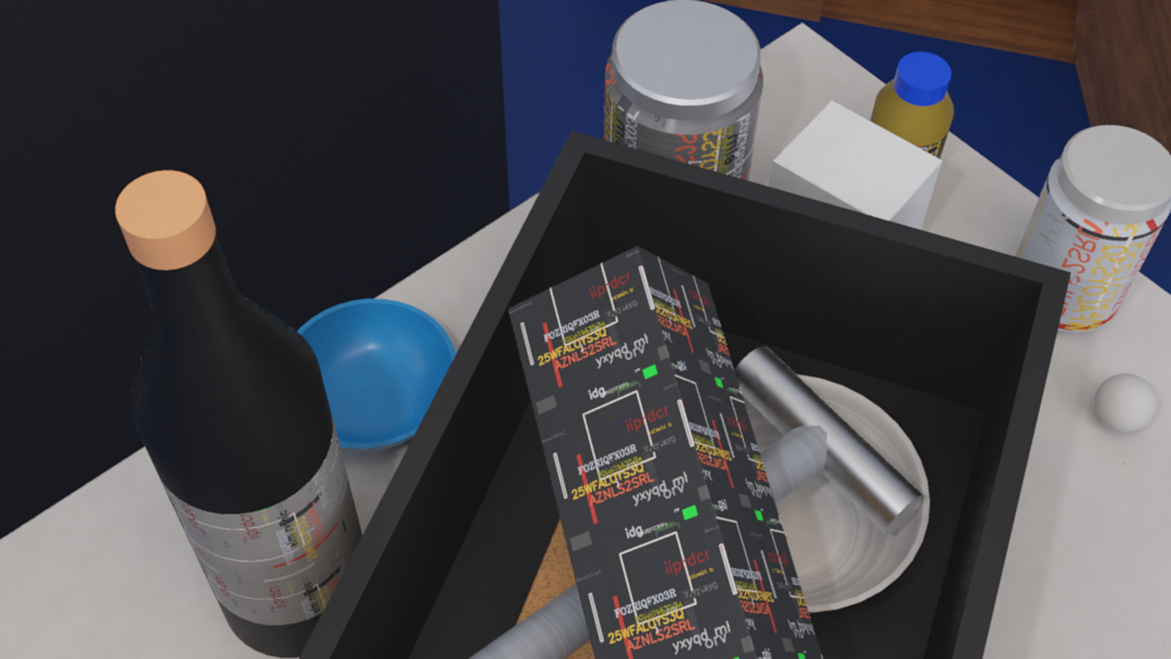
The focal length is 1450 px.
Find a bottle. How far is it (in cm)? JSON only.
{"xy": [236, 426], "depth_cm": 55.5}
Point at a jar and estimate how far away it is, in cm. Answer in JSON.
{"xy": [1100, 219], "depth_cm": 75.2}
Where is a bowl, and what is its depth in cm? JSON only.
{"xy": [378, 369], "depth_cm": 81.0}
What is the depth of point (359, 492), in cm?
76.9
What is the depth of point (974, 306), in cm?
73.3
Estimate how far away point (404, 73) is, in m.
1.301
